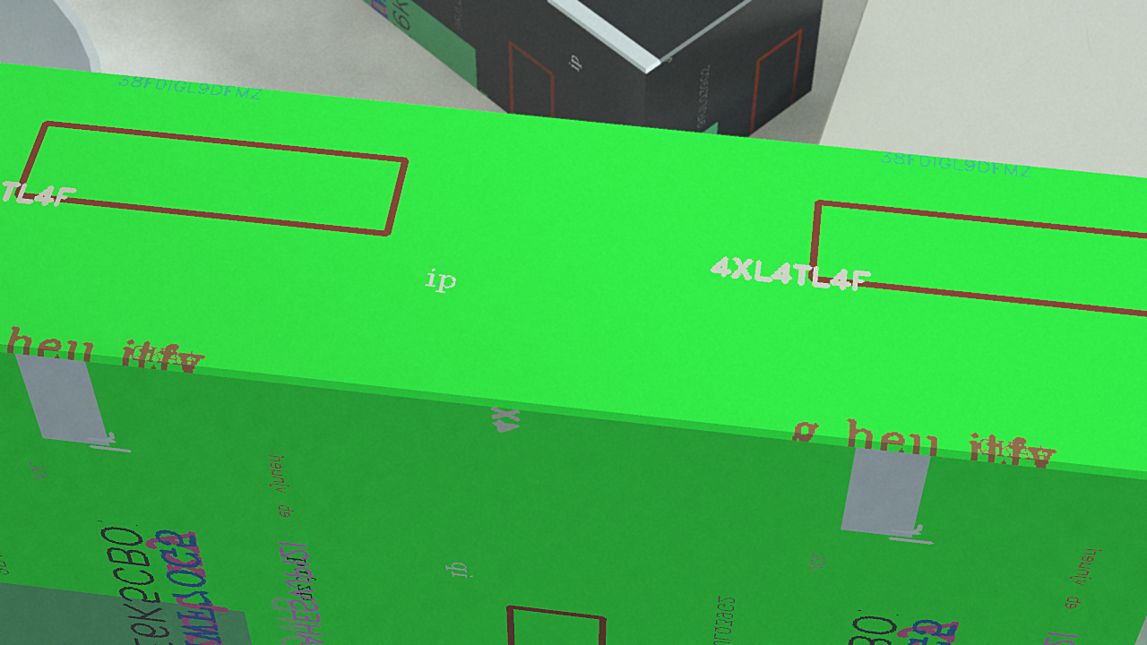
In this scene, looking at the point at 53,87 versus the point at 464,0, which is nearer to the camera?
the point at 53,87

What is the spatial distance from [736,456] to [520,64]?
15.37 inches

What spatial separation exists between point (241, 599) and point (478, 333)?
0.243ft

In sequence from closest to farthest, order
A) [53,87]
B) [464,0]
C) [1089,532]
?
[1089,532]
[53,87]
[464,0]

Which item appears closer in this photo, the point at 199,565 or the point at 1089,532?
the point at 1089,532

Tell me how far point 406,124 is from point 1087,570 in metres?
0.120

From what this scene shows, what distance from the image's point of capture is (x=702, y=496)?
1.001 ft

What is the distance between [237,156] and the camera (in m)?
0.322

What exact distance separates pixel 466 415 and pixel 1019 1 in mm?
442

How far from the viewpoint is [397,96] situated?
70.2 cm

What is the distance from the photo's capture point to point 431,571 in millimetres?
331

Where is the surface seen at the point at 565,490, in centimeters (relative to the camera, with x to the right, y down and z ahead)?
(-0.1, 2.4, 30.9)

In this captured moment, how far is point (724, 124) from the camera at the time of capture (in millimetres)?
673

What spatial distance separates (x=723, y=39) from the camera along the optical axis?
641 millimetres

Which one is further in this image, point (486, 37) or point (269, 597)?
point (486, 37)

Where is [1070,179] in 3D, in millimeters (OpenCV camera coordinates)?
(74, -21, 320)

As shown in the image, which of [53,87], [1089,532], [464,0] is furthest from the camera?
[464,0]

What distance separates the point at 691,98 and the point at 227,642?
32.7cm

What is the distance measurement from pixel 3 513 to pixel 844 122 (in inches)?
14.91

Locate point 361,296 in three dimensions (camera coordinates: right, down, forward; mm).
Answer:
(-30, -4, 306)

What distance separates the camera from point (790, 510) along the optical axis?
305 millimetres

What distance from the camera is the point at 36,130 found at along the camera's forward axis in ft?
1.068

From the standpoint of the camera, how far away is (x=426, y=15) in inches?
27.56
